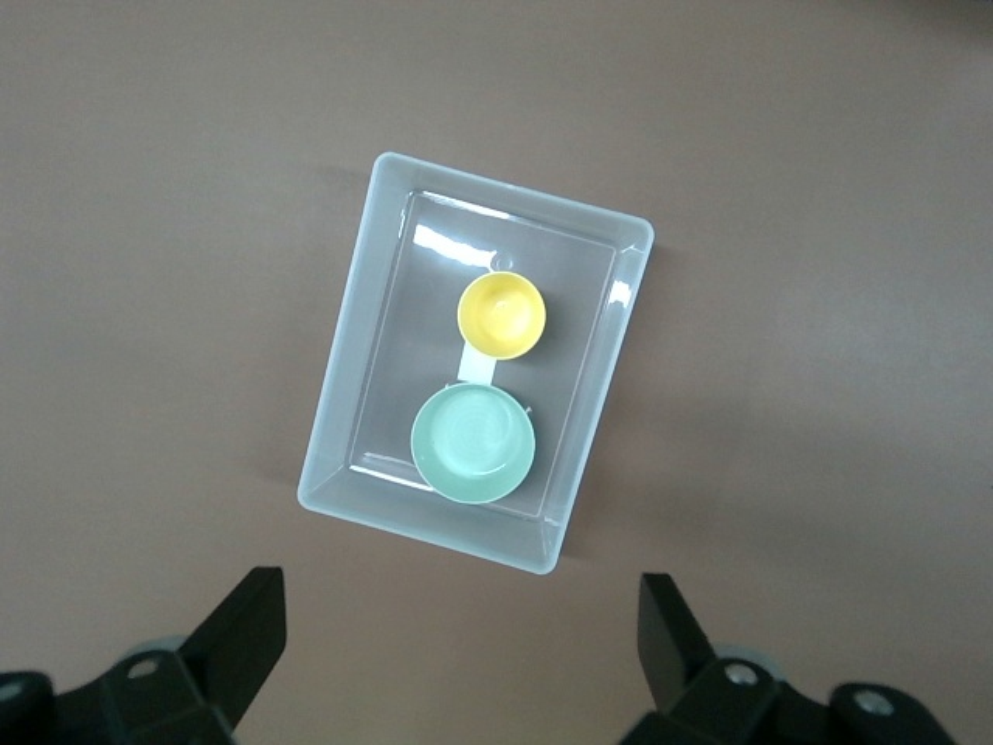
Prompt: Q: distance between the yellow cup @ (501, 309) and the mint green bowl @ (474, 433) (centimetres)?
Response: Between the yellow cup @ (501, 309) and the mint green bowl @ (474, 433), the distance is 13.8 centimetres.

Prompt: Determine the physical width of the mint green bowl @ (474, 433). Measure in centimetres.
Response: The mint green bowl @ (474, 433) is roughly 12.2 centimetres across.

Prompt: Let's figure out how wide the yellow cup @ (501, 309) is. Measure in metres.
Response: The yellow cup @ (501, 309) is approximately 0.078 metres in width.

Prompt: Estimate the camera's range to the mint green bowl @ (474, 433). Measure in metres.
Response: The depth of the mint green bowl @ (474, 433) is 0.628 metres.

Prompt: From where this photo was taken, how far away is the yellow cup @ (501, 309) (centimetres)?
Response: The distance between the lens and the yellow cup @ (501, 309) is 57.0 centimetres.

